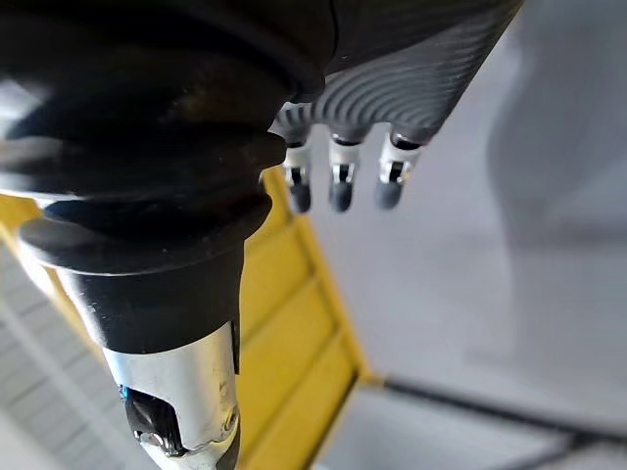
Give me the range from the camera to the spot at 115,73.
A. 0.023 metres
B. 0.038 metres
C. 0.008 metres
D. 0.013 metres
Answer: B. 0.038 metres
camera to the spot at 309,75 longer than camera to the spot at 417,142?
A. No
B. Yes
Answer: A. No
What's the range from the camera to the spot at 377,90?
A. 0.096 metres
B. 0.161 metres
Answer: A. 0.096 metres
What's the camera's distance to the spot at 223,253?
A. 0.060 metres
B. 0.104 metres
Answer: A. 0.060 metres
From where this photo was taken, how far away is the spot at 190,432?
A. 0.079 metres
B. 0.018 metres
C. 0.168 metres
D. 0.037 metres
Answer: A. 0.079 metres
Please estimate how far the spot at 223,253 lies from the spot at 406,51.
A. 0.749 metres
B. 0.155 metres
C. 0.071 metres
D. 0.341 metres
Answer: C. 0.071 metres
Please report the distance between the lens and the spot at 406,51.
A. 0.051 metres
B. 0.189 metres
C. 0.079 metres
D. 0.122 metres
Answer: C. 0.079 metres
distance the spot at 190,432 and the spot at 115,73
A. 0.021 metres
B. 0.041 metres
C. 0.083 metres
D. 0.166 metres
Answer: C. 0.083 metres
